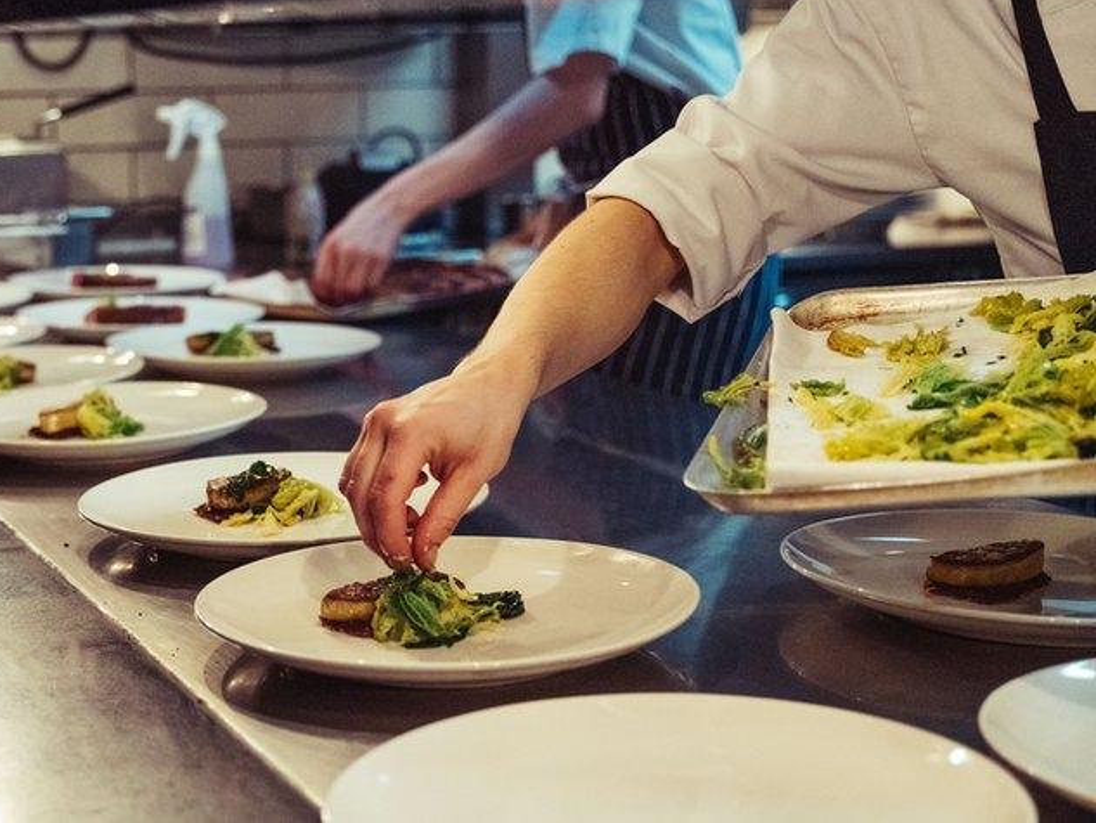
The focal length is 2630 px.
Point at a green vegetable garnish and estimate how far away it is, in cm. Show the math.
Position in the image: (437, 610)
Opposite edges: (374, 612), (525, 607)
Apparent span = √((525 − 374)² + (612 − 607)²) = 151 px
True span ≈ 8.0 cm
Depth = focal length × true span ÷ apparent span = 2630 × 8.0 ÷ 151 = 139.3 cm
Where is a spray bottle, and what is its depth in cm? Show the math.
Position in the image: (201, 184)
Opposite edges: (189, 99), (213, 267)
Apparent span = √((213 − 189)² + (267 − 99)²) = 170 px
True span ≈ 23.0 cm
Depth = focal length × true span ÷ apparent span = 2630 × 23.0 ÷ 170 = 355.8 cm
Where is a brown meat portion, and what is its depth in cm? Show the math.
Position in the image: (989, 563)
Opposite edges: (927, 572), (1043, 557)
Apparent span = √((1043 − 927)² + (572 − 557)²) = 117 px
True span ≈ 6.3 cm
Depth = focal length × true span ÷ apparent span = 2630 × 6.3 ÷ 117 = 141.6 cm
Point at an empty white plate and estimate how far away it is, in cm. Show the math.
Position in the image: (676, 766)
Opposite edges: (354, 766), (1018, 782)
Apparent span = √((1018 − 354)² + (782 − 766)²) = 664 px
True span ≈ 30.6 cm
Depth = focal length × true span ÷ apparent span = 2630 × 30.6 ÷ 664 = 121.2 cm
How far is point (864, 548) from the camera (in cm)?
151.8
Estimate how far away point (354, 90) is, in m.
4.275
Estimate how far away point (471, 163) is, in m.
2.883
